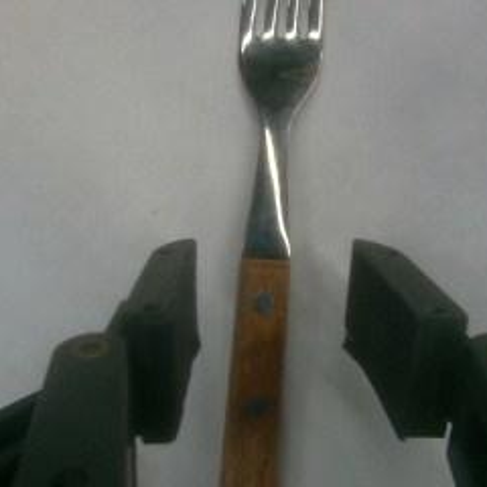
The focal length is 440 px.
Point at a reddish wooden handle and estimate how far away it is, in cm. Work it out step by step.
Position in the image: (252, 421)
Edge pixels: (229, 372), (282, 375)
Size in the image = √((282 - 229)² + (375 - 372)²) = 53 px
Real size ≈ 1.4 cm
Depth = focal length · real size / size in the image = 440 · 1.4 / 53 = 11.6 cm
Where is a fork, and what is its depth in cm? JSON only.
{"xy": [279, 51], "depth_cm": 12.6}
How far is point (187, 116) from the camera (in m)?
0.13
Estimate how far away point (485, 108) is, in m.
0.12
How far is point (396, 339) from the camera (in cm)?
7.7
